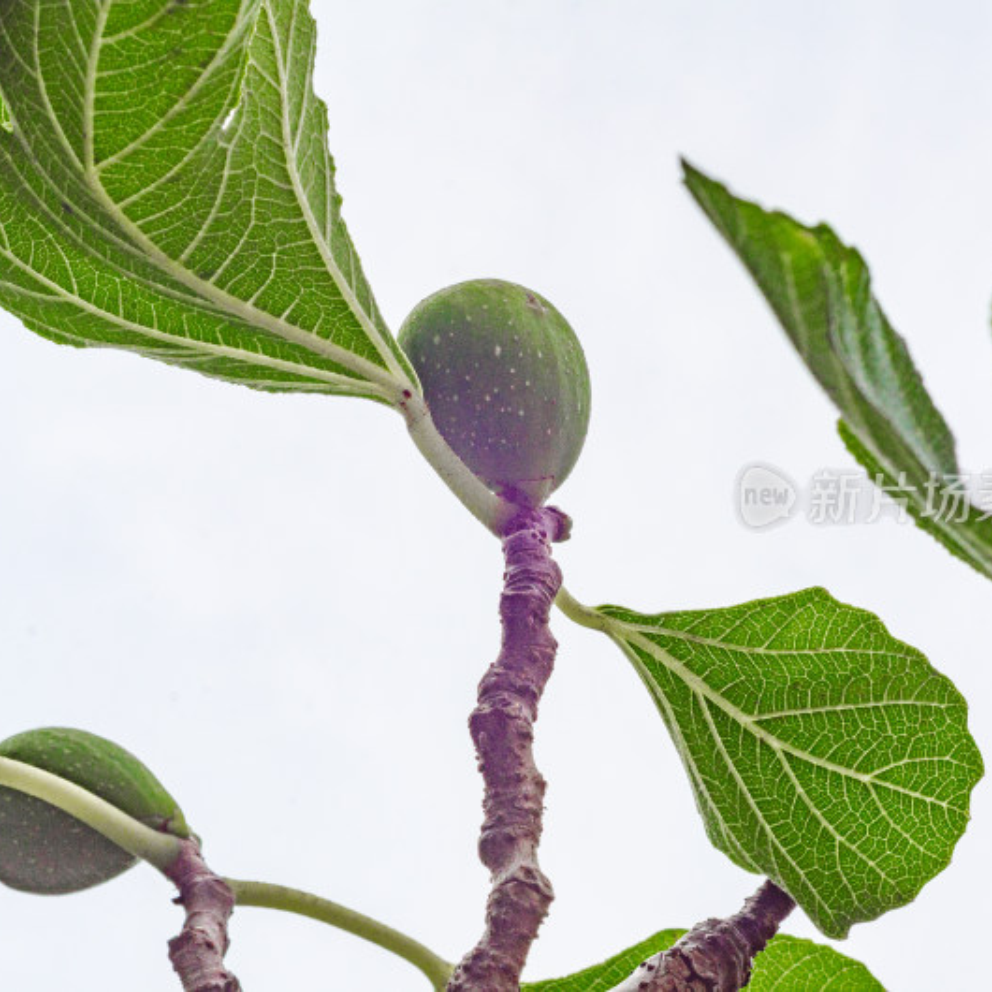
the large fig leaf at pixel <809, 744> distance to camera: 51.0 centimeters
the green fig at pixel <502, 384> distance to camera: 49.3 centimeters
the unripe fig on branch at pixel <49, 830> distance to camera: 48.7 centimeters
